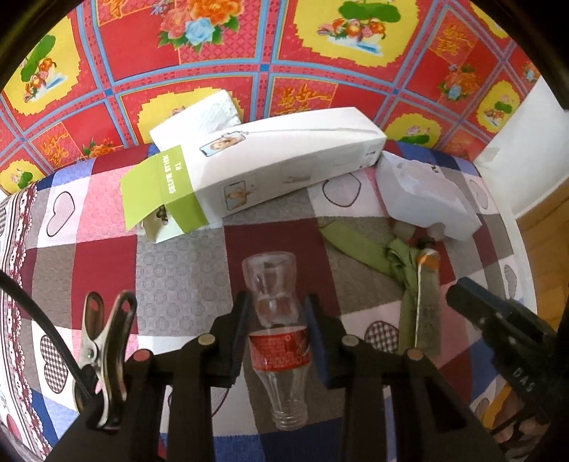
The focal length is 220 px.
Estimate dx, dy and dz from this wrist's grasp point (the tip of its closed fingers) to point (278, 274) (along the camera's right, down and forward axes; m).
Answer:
(0.002, -0.019, -0.022)

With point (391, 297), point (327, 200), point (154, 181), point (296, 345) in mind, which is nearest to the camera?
point (296, 345)

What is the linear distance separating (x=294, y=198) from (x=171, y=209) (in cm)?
9.9

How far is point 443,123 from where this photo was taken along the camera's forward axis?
0.21 metres

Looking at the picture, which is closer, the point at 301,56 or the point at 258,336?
the point at 258,336

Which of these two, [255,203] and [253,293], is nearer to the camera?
[253,293]

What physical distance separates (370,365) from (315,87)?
22.5 centimetres

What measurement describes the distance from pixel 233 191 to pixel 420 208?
152mm

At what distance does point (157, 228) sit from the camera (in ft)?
0.50

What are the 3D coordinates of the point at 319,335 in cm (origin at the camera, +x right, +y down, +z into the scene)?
(1.8, 3.9, 8.5)

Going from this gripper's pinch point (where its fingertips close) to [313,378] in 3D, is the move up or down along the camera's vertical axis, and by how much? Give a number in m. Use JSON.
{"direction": "down", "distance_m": 0.058}

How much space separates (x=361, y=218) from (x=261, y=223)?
0.287ft

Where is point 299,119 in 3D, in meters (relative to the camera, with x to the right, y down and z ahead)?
(0.020, -0.102, 0.158)

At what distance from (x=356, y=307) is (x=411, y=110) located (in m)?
0.25

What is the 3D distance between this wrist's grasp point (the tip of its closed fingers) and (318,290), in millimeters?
38

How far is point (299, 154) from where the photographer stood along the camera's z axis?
0.14m

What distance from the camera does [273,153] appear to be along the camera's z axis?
0.14m

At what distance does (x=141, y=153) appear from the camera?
18.2 centimetres

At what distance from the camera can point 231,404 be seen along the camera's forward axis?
115 mm

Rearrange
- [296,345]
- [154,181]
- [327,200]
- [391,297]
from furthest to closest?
[327,200] → [391,297] → [154,181] → [296,345]

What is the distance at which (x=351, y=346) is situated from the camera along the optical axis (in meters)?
0.07

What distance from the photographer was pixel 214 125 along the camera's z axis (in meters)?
0.17

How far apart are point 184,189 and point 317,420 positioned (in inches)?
7.19

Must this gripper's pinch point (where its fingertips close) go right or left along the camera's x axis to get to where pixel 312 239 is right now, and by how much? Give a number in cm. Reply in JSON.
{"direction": "right", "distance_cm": 2.9}

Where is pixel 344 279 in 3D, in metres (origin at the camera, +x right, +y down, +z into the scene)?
(0.052, 0.028, 0.157)

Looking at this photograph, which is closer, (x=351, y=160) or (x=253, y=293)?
(x=253, y=293)

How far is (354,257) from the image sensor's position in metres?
0.17
